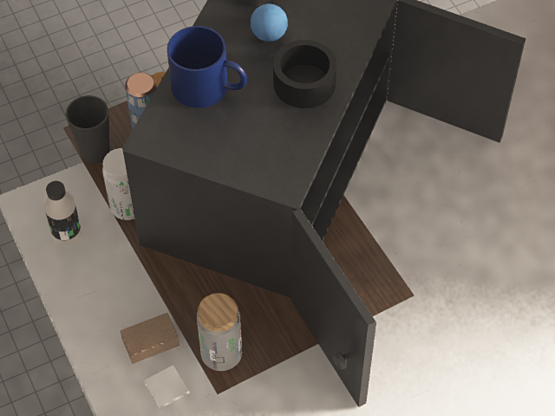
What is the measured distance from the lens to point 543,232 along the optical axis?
2.204m

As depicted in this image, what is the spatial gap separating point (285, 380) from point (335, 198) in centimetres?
34.9

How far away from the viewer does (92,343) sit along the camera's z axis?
6.865ft

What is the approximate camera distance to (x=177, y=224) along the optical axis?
2.086m

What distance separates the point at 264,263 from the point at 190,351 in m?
0.186

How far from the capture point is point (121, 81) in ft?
11.314

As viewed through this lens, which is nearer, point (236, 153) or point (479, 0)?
point (236, 153)

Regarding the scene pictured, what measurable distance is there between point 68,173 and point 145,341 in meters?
0.380

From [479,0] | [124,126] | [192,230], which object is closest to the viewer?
[192,230]

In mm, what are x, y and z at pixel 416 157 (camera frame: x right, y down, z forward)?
(245, -89, 2291)

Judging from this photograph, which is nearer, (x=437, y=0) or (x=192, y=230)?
(x=192, y=230)

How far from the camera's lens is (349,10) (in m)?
2.119

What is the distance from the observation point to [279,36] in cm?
206.1

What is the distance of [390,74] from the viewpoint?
229.3 centimetres

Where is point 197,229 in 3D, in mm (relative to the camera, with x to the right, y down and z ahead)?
(-128, 34, 2073)

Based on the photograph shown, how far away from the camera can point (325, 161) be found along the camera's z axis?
211.4 cm

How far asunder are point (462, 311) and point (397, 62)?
17.79 inches
